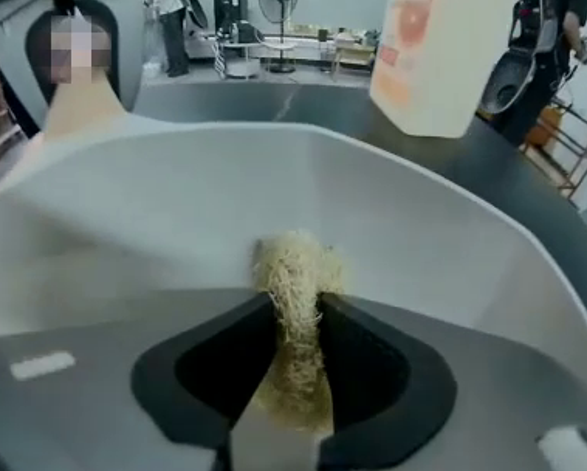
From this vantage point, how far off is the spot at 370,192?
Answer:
~11.3 centimeters
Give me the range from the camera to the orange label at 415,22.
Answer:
~10.8 centimeters
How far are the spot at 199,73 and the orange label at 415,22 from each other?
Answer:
~349.1 centimeters
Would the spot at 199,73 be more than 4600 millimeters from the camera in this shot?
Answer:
No
